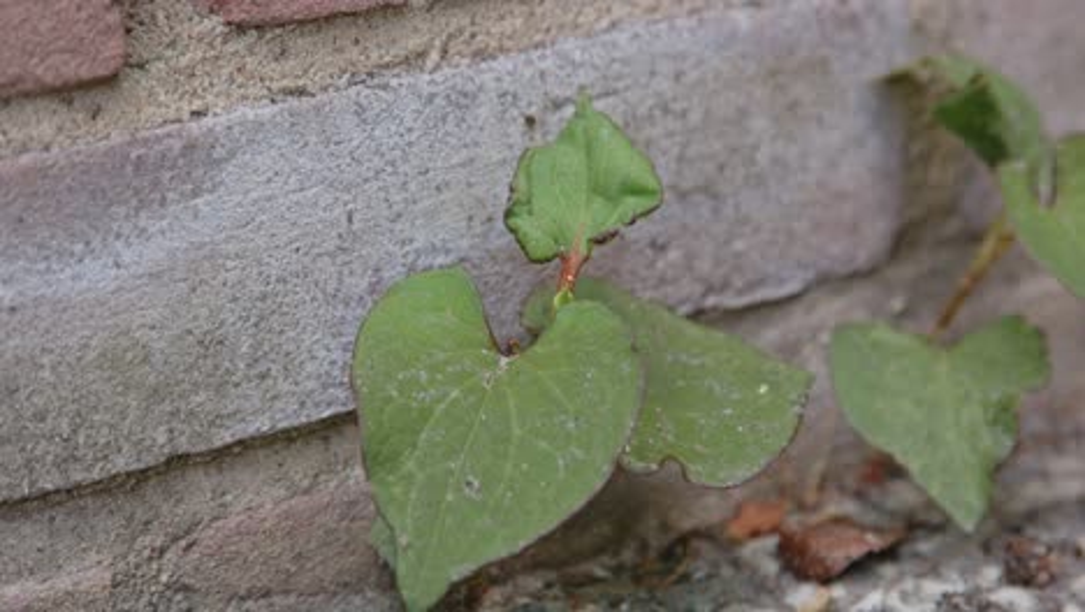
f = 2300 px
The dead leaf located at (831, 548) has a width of 0.014 m.
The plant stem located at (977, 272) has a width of 0.005 m.
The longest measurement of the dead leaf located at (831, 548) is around 0.032 m.
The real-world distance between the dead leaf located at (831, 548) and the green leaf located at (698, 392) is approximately 0.069 m.
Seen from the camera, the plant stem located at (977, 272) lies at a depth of 0.625 m.
